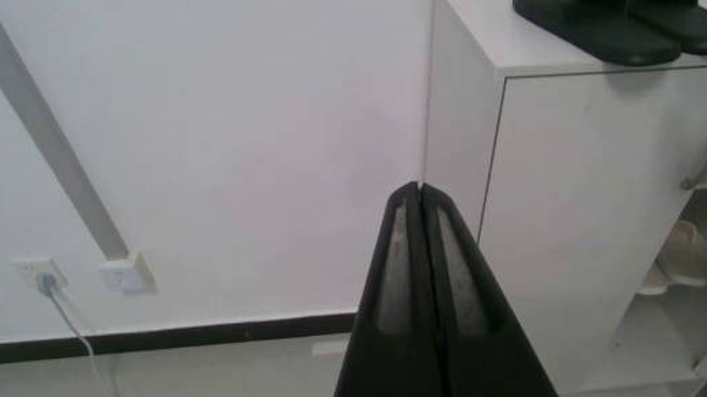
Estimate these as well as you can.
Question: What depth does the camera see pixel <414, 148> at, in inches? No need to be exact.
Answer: It's about 30 in away.

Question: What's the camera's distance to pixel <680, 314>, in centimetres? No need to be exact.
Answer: The depth is 85 cm.

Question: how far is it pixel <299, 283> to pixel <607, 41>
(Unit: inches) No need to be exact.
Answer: 29 in

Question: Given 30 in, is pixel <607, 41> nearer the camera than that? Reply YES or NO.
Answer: YES.

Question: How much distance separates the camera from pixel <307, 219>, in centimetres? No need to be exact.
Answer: Estimated at 85 cm.

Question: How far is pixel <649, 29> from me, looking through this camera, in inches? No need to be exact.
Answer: Maybe 16 in.

